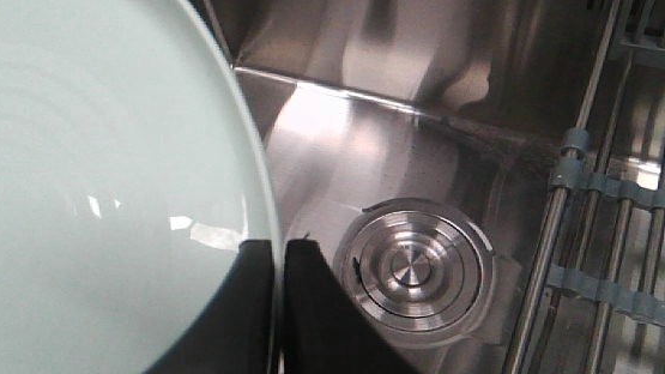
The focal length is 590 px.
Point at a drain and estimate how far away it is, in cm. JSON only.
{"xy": [413, 260], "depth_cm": 51.6}
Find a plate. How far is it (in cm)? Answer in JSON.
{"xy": [83, 176], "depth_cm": 16.9}
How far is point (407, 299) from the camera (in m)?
0.497
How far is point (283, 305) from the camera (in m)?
0.104
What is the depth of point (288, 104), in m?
0.663
